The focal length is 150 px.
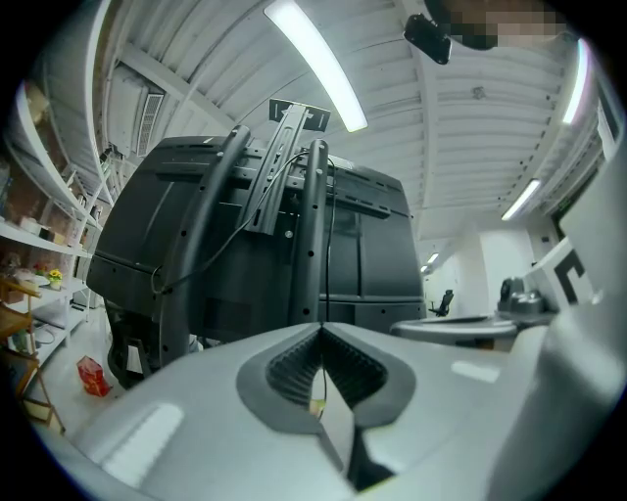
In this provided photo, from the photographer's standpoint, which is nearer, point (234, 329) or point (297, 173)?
point (234, 329)

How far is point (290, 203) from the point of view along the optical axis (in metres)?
0.350

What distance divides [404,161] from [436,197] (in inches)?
38.00

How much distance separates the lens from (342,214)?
44.7 centimetres

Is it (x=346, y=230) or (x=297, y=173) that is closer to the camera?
(x=297, y=173)

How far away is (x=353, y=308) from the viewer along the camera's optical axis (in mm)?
336

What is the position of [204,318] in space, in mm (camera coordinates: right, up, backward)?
(-234, -141, -247)

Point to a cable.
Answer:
(243, 227)

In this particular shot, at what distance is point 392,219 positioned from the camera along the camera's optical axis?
0.515m

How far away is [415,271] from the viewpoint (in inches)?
18.21

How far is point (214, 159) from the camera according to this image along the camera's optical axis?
24.6 cm

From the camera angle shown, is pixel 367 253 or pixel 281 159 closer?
pixel 281 159

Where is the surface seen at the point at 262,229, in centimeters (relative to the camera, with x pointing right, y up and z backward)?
(-10.8, 4.2, -27.7)

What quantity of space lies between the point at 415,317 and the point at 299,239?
0.412 m

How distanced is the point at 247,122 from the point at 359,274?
2.100 metres

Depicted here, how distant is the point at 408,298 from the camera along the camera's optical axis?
0.408 meters

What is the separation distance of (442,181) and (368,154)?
125.0 centimetres

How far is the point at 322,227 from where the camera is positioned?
0.266 meters
